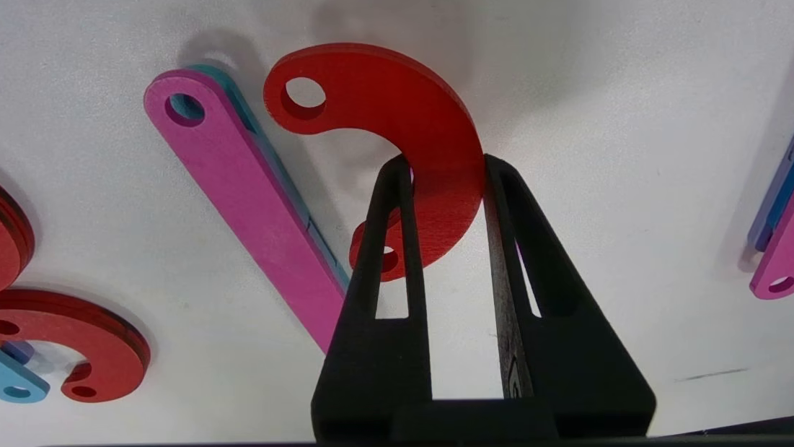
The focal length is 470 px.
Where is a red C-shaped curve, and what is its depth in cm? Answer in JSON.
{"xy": [392, 99], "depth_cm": 10.9}
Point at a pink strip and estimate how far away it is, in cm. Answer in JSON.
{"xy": [209, 141], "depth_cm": 12.2}
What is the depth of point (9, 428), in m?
0.233
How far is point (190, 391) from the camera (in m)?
0.222
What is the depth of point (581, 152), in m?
0.147
